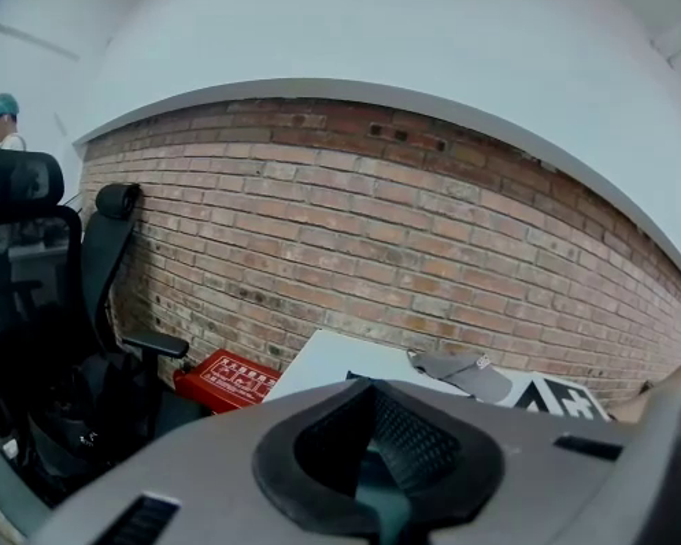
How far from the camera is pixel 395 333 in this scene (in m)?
0.601

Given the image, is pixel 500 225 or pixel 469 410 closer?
pixel 469 410

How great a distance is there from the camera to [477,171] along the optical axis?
48.5 centimetres

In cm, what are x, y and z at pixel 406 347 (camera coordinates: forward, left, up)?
(59.9, -20.2, -23.5)

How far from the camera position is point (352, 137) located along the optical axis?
54.9 cm

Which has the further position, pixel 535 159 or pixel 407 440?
pixel 535 159

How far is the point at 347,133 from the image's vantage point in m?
0.551

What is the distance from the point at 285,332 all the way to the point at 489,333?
2.195ft

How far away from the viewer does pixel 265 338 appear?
0.703m

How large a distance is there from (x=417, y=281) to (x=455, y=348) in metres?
0.258

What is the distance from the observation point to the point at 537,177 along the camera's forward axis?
43.7 centimetres

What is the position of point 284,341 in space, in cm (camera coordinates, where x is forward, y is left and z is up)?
(68.6, 19.5, -23.5)

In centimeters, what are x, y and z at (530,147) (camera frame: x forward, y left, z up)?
(37.1, -50.0, 35.0)

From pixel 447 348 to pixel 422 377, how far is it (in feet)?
0.540

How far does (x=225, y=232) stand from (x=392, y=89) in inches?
25.94

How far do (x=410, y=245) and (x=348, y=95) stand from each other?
454 mm

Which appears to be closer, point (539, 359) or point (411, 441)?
point (411, 441)

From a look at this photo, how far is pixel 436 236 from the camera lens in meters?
0.538

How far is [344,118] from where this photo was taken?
545 mm

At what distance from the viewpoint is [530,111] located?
1.002ft

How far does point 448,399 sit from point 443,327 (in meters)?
0.571

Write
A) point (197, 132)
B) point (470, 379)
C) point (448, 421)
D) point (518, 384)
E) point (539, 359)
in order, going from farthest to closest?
point (197, 132)
point (539, 359)
point (518, 384)
point (470, 379)
point (448, 421)

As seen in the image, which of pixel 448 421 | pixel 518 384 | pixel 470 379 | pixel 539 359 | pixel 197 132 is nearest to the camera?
pixel 448 421
